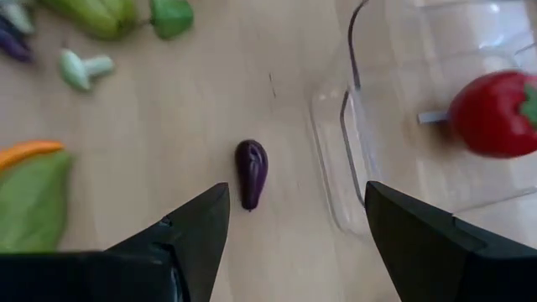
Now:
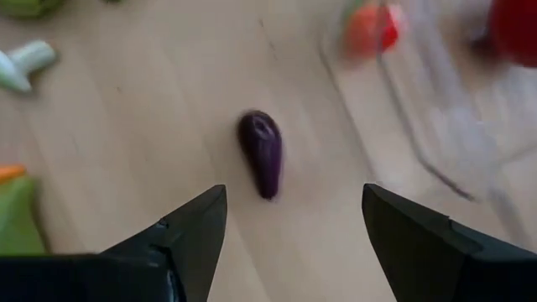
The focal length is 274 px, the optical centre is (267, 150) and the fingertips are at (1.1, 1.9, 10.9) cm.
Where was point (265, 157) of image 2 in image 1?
[253, 176]
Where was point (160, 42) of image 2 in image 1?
[192, 74]
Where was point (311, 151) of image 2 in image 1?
[288, 180]
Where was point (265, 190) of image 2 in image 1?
[247, 202]
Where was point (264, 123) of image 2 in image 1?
[257, 150]
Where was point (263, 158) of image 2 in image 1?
[251, 177]
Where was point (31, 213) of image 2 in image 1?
[61, 183]
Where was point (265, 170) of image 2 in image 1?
[250, 187]
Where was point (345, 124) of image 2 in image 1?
[317, 164]
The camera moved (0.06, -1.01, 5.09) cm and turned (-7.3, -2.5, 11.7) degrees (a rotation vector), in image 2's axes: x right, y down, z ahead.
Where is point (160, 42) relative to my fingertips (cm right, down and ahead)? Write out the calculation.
Match in image 1: (192, 74)
Lens distortion: small
Corrected for the turn = (192, 74) rotated by (7.3, 2.5, -11.7) degrees = (184, 53)
Shift in x = 184 − 160 = 24 px
Pixels from centre = 184 − 267 = -83 px
Depth = (focal length × move right − pixels from centre × move ahead) ÷ shift = (274 × 0.06 − (-83) × 5.09) ÷ 24 = (16.44 − (-422.47)) ÷ 24 = 438.91 ÷ 24 = 18.3 cm
Right of the camera = (x − centre x) × depth ÷ focal length = (160 − 267) × 18.3 ÷ 274 = -7.1 cm
Down from the camera = (y − centre y) × depth ÷ focal length = (42 − 150) × 18.3 ÷ 274 = -7.2 cm
Offset = (right, down, depth) − fingertips = (-7.1, -7.2, 18.3) − (1.1, 1.9, 10.9) = (-8.2, -9.1, 7.4) cm
Would closing now pinch that exact spot? no
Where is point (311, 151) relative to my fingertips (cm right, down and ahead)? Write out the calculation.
Match in image 1: (288, 180)
Lens distortion: small
Corrected for the turn = (288, 180) rotated by (7.3, 2.5, -11.7) degrees = (302, 139)
Shift in y = 139 − 151 = -12 px
Pixels from centre = 139 − 150 = -11 px
Depth = (focal length × move down − pixels from centre × move ahead) ÷ shift = (274 × (-1.01) − (-11) × 5.09) ÷ (-12) = (-276.74 − (-55.99)) ÷ (-12) = -220.75 ÷ (-12) = 18.4 cm
Right of the camera = (x − centre x) × depth ÷ focal length = (311 − 267) × 18.4 ÷ 274 = 3.0 cm
Down from the camera = (y − centre y) × depth ÷ focal length = (151 − 150) × 18.4 ÷ 274 = 0.1 cm
Offset = (right, down, depth) − fingertips = (3.0, 0.1, 18.4) − (1.1, 1.9, 10.9) = (1.9, -1.8, 7.5) cm
Would closing now pinch that exact spot? no
